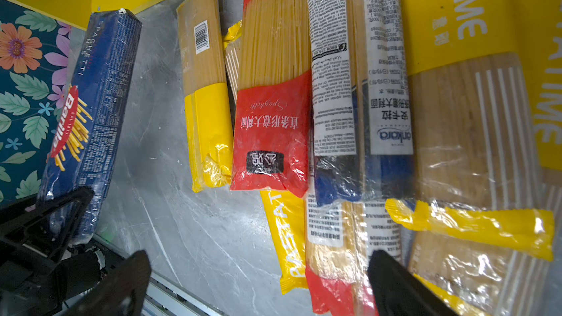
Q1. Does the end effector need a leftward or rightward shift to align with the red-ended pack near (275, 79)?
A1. For alignment with the red-ended pack near (275, 79), the direction of travel is right.

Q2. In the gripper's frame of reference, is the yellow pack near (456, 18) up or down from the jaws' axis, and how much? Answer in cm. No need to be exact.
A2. For the arm to point straight at the yellow pack near (456, 18), its up/down shift in the gripper's own frame is 8 centimetres up.

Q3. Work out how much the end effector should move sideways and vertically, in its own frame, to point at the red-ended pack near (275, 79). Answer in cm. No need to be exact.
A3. Aligning the claw with the red-ended pack near (275, 79) in the gripper's own frame takes 2 centimetres to the right and 3 centimetres up.

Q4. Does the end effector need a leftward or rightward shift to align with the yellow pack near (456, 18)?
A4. For alignment with the yellow pack near (456, 18), the direction of travel is right.

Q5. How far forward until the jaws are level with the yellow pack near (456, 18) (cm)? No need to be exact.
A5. Only counting the approach direction, the yellow pack near (456, 18) is forward of the fingertip plane by 13 centimetres.

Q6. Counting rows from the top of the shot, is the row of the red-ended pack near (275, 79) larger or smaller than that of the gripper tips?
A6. The row number is smaller for the red-ended pack near (275, 79).

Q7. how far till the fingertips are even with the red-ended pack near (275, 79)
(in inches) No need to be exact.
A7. The forward offset of the red-ended pack near (275, 79) from the gripper's fingertips along the approach axis is 7 inches.

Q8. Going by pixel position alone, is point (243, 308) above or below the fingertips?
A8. Point (243, 308) appears below the fingertips in the shot.

